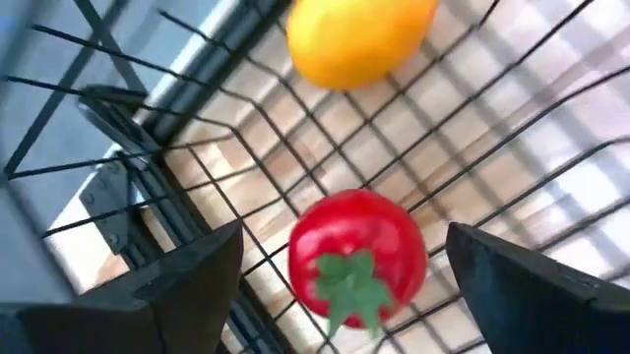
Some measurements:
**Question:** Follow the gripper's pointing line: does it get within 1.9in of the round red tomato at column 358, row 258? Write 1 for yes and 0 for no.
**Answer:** 1

